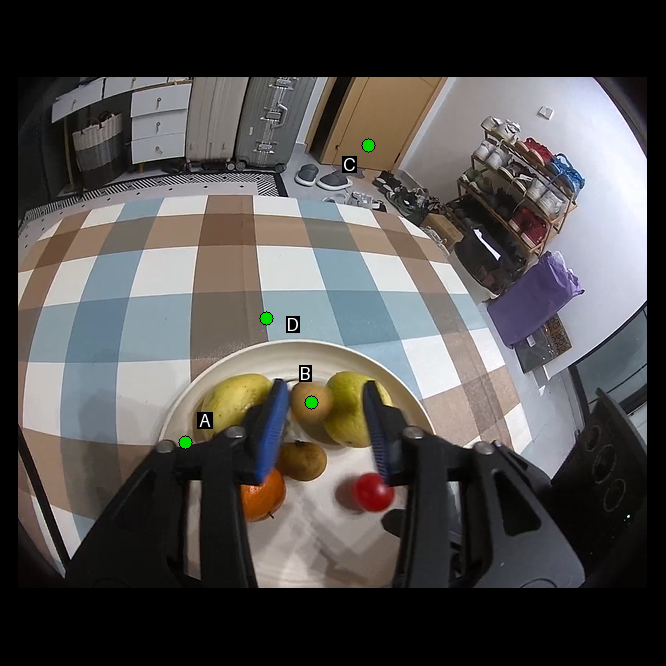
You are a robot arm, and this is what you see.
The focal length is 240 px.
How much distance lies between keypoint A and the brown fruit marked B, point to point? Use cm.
I'd say 10.1 cm.
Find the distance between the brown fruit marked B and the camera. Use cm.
About 14.1 cm.
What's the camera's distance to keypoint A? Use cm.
13.8 cm from the camera.
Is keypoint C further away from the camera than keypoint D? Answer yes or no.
Yes
